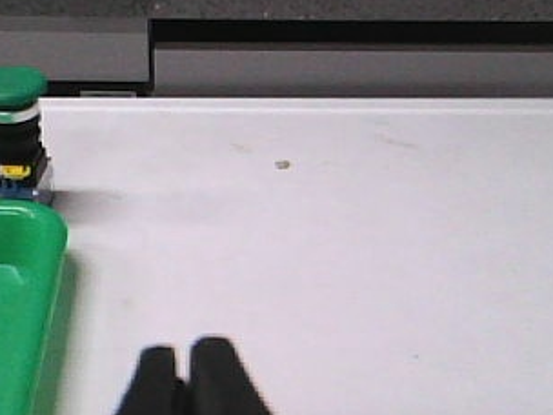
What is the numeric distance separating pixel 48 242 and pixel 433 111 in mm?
297

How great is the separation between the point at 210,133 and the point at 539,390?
0.260 meters

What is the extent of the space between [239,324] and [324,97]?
0.258 m

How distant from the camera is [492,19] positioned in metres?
0.581

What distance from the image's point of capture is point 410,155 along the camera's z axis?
548 millimetres

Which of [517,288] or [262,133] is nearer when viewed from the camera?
[517,288]

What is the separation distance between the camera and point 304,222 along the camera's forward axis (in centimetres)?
47.7

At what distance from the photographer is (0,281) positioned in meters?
0.415

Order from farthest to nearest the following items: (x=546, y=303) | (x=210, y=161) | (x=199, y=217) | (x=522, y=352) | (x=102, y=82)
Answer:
(x=102, y=82) → (x=210, y=161) → (x=199, y=217) → (x=546, y=303) → (x=522, y=352)

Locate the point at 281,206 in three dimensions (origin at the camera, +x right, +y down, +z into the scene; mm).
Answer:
(2, -1, 490)

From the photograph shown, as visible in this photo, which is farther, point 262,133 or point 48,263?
point 262,133

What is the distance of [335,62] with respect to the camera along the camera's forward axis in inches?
24.01

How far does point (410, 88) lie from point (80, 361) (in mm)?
337

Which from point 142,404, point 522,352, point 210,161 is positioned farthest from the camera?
point 210,161

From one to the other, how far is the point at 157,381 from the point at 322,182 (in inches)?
16.47

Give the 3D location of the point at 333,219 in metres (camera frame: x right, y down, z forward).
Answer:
(0.030, 0.006, 0.482)

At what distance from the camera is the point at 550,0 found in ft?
1.891

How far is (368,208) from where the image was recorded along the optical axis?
493 mm

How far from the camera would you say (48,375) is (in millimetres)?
360

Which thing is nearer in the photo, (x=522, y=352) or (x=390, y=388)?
(x=390, y=388)

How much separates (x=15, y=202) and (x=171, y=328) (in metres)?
0.102

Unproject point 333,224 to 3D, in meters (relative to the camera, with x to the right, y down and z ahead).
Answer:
(0.030, 0.009, 0.477)

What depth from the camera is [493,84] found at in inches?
24.60
